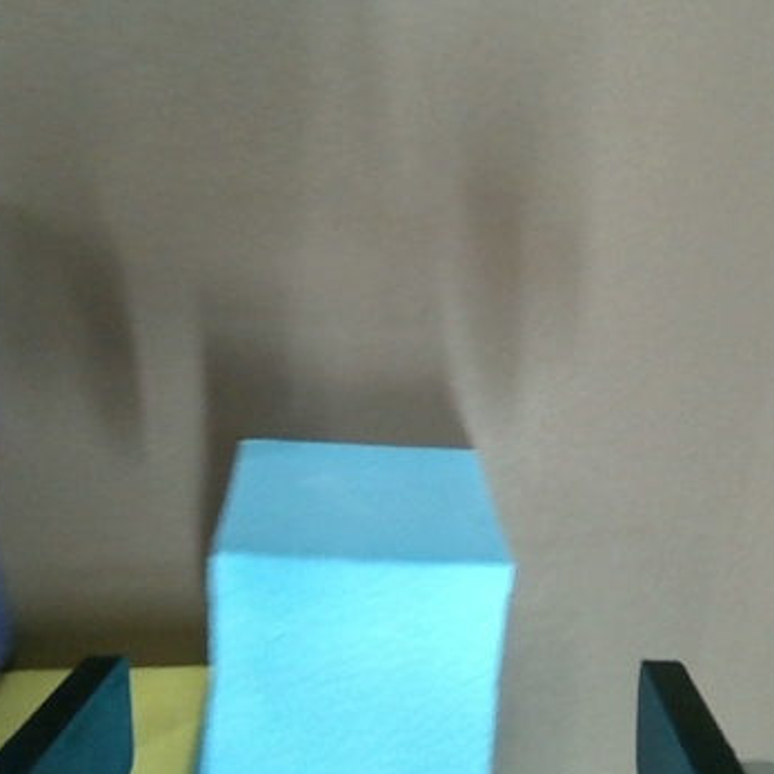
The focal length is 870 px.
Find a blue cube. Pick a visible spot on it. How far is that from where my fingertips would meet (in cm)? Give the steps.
Where the fingertips would meet: pixel (384, 708), depth ≈ 16.4 cm
Blue cube: pixel (359, 568), depth ≈ 15.4 cm
Forward = object depth − fingertip depth = 15.4 − 16.4 = -1.0 cm
Right of the fingertips ≈ -0.4 cm
Down from the fingertips ≈ -2.9 cm
Straight-line distance = √(forward² + right² + down²) = √((-1.0)² + (-0.4)² + (-2.9)²) = 3.1 cm
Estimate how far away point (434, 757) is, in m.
0.167
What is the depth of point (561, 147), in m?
0.202
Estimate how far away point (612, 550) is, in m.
0.235
